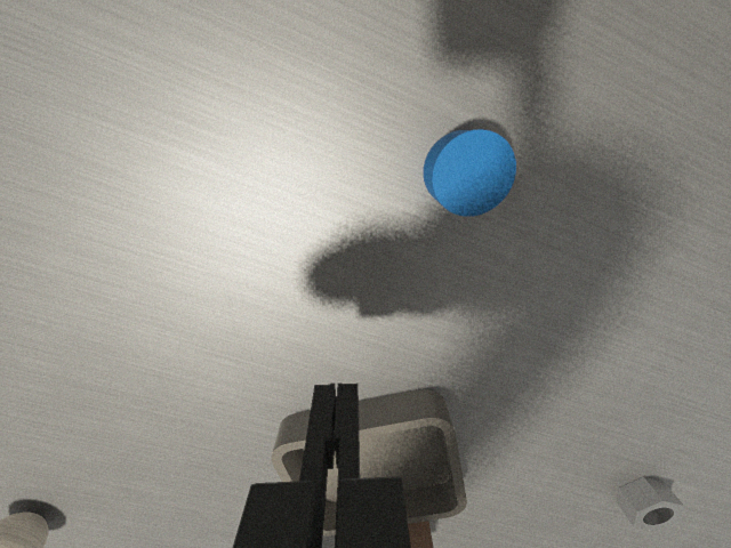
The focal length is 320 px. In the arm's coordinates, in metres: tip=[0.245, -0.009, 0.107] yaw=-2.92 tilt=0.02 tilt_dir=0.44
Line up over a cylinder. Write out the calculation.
Cylinder: at (470, 171)
Spot straight below the gripper: (343, 320)
Offset right in the picture ≈ 0.054 m
Offset up in the picture ≈ 0.079 m
Picture right, in the arm's axes = (cos(yaw), sin(yaw)) = (cos(-2.92), sin(-2.92)) = (-0.976, -0.220)
Picture up, in the arm's axes = (-sin(yaw), cos(yaw)) = (0.220, -0.976)
Move = offset right · picture right + offset up · picture up = 0.054 · (-0.976, -0.220) + 0.079 · (0.220, -0.976) = (-0.035, -0.089) m
Goal = tip + move = (0.245, -0.009) + (-0.035, -0.089) = (0.210, -0.098) m
Distance to move = √((-0.035)² + (-0.089)²) = 0.096 m
Already lined up (within 0.02 m)? 0.096 ≥ 0.02, so no
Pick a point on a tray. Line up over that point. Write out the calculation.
Tray: at (391, 453)
Spot straight below the gripper: (343, 320)
Offset right in the picture ≈ 0.026 m
Offset up in the picture ≈ -0.105 m
Picture right, in the arm's axes = (cos(yaw), sin(yaw)) = (cos(-2.92), sin(-2.92)) = (-0.976, -0.220)
Picture up, in the arm's axes = (-sin(yaw), cos(yaw)) = (0.220, -0.976)
Move = offset right · picture right + offset up · picture up = 0.026 · (-0.976, -0.220) + (-0.105) · (0.220, -0.976) = (-0.048, 0.097) m
Goal = tip + move = (0.245, -0.009) + (-0.048, 0.097) = (0.197, 0.088) m
Distance to move = √((-0.048)² + 0.097²) = 0.108 m
Already lined up (within 0.02 m)? 0.108 ≥ 0.02, so no
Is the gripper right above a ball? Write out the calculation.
Ball: at (23, 531)
Spot straight below the gripper: (343, 320)
Offset right in the picture ≈ -0.231 m
Offset up in the picture ≈ -0.155 m
Picture right, in the arm's axes = (cos(yaw), sin(yaw)) = (cos(-2.92), sin(-2.92)) = (-0.976, -0.220)
Picture up, in the arm's axes = (-sin(yaw), cos(yaw)) = (0.220, -0.976)
Move = offset right · picture right + offset up · picture up = -0.231 · (-0.976, -0.220) + (-0.155) · (0.220, -0.976) = (0.191, 0.202) m
Goal = tip + move = (0.245, -0.009) + (0.191, 0.202) = (0.436, 0.193) m
Distance to move = √(0.191² + 0.202²) = 0.278 m
Lined up (within 0.02 m)? 0.278 ≥ 0.02, so no
